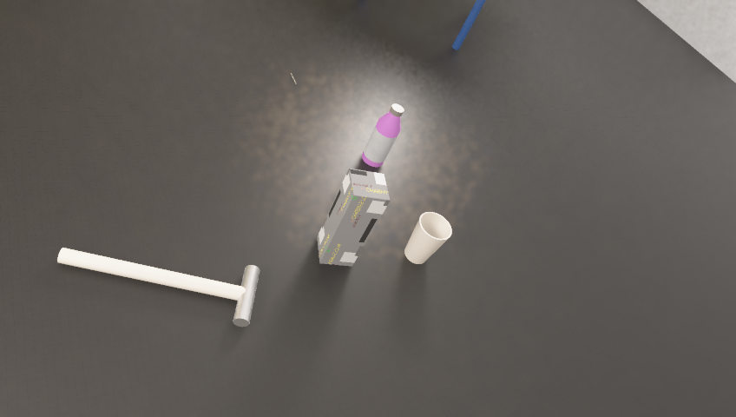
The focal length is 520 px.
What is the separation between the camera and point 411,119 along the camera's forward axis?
57.89 inches

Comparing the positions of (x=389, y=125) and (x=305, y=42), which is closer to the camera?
(x=389, y=125)

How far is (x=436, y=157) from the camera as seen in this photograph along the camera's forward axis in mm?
1391

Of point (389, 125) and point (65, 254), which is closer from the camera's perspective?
point (65, 254)

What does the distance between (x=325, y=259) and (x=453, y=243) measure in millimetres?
337

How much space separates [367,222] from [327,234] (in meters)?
0.095

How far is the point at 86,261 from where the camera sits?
0.825m

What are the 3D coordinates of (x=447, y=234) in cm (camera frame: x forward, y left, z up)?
(107.1, -16.5, -5.3)

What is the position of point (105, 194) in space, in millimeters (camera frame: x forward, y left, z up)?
(947, 481, 26)

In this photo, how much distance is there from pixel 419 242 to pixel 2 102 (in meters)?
0.859

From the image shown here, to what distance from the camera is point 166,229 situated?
0.943m

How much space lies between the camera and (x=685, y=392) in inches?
45.10

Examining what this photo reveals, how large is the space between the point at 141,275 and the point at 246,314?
0.601 ft

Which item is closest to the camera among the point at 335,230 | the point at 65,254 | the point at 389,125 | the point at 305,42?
the point at 65,254

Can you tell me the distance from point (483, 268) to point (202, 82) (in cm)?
79.8

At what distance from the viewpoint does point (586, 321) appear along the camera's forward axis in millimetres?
1182

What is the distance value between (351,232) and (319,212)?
17.2 cm

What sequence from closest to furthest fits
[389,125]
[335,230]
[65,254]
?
[65,254], [335,230], [389,125]

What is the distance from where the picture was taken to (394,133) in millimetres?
1199

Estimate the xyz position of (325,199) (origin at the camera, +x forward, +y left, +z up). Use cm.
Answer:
(113.9, 9.5, 2.0)

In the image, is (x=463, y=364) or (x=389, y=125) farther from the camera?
(x=389, y=125)

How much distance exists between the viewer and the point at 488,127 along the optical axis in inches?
62.74

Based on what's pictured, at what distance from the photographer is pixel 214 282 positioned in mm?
879
